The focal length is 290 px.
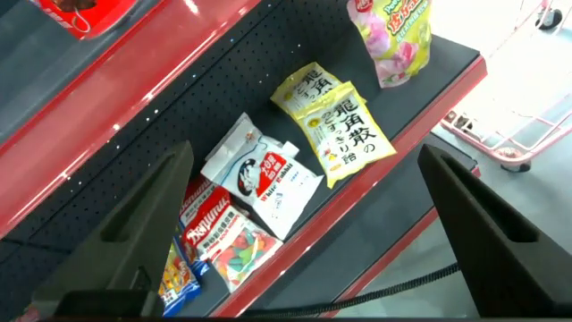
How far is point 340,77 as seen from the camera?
64.2cm

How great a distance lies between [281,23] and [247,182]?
1.081 ft

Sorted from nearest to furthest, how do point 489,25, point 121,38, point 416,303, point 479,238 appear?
point 479,238 < point 121,38 < point 416,303 < point 489,25

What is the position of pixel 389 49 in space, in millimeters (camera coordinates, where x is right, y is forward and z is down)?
(179, 514, -206)

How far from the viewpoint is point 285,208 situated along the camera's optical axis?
0.538 m

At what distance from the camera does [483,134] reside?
3.137 ft

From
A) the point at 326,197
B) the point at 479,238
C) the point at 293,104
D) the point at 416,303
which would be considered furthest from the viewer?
the point at 416,303

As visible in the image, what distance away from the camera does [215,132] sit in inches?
25.98

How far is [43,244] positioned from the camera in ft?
1.918

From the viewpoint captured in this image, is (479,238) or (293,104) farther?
(293,104)

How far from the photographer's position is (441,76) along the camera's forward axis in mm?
558

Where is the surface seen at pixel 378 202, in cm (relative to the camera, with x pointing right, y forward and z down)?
(27.4, 88.4, 10.2)

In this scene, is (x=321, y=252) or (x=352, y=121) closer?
(x=352, y=121)

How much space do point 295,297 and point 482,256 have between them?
0.842 meters

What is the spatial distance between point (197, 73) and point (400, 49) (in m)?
0.375

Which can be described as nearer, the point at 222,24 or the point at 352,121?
the point at 222,24

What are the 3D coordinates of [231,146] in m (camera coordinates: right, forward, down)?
(-0.110, 0.599, -0.044)

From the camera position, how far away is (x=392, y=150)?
509 millimetres

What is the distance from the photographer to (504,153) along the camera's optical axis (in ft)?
2.670

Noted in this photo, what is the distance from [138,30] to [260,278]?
0.443m

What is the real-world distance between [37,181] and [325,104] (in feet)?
1.616

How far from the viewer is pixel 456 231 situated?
106mm

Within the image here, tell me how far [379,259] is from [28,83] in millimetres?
823
